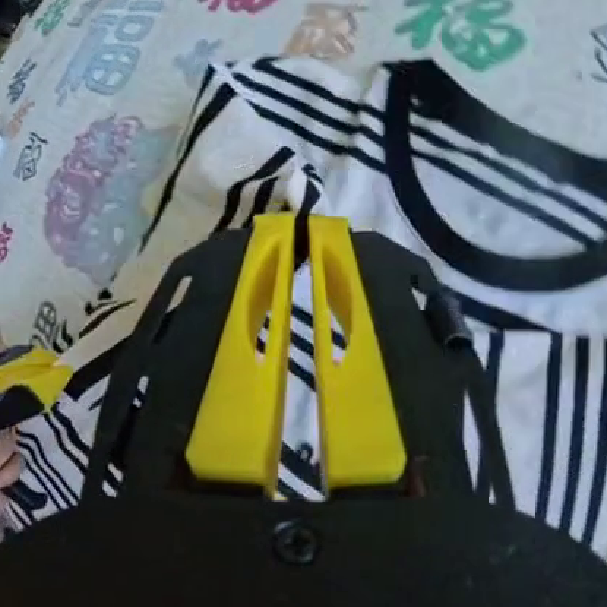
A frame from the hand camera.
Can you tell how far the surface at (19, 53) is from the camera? 0.467 m
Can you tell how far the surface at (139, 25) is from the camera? 0.350 m
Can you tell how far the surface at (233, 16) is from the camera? 0.304 m
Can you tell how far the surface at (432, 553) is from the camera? 0.049 m
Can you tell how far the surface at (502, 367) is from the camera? 0.203 m
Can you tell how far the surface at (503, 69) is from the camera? 0.212 m
